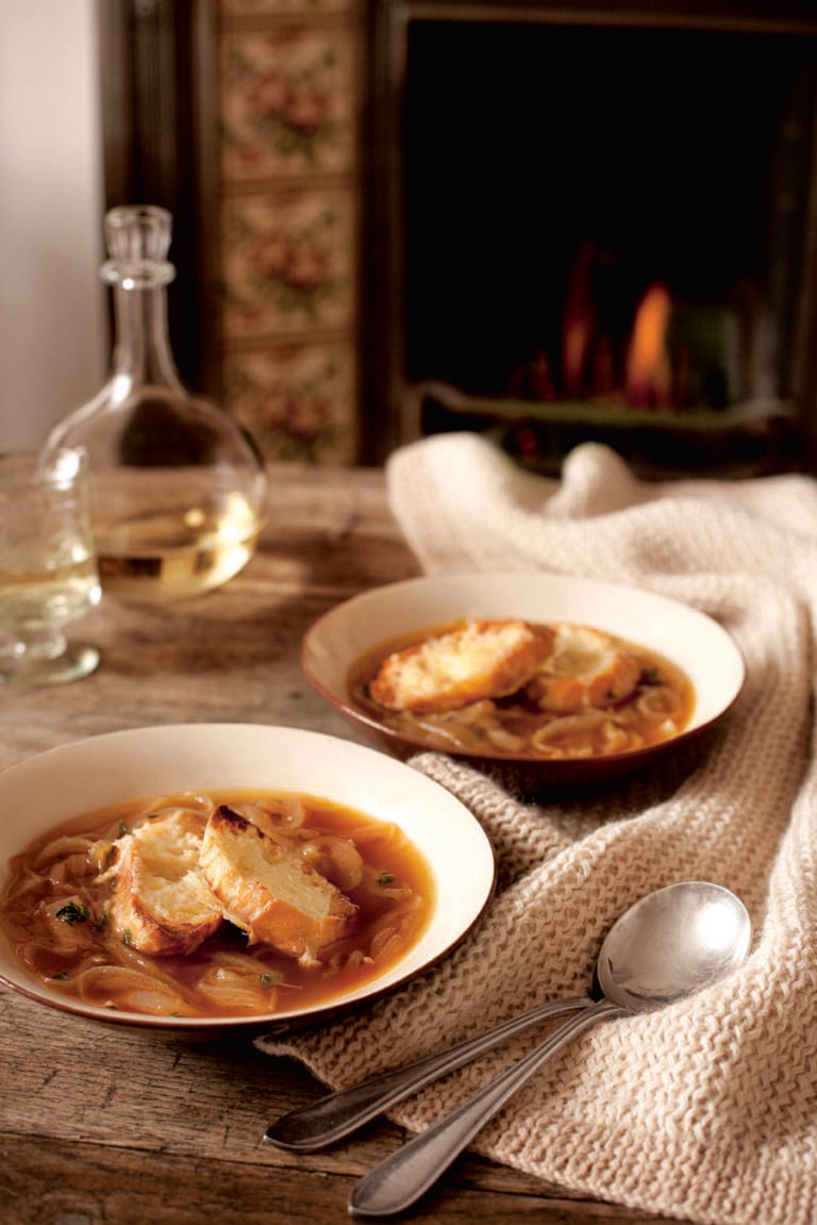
- How much length does the french onion soup located at [522, 691] have?
- 0.149 m
- The silver spoon located at [396, 1085] from the french onion soup located at [522, 691], distance?
- 0.262 m
- quick check: the silver spoon located at [396, 1085] or the toasted bread slice located at [462, 666] closer to cam?
- The silver spoon
- I'm curious how long the toasted bread slice located at [462, 666] is.
- 0.081 m
- Estimate the camera's range to the french onion soup located at [522, 691].
- 0.906 m
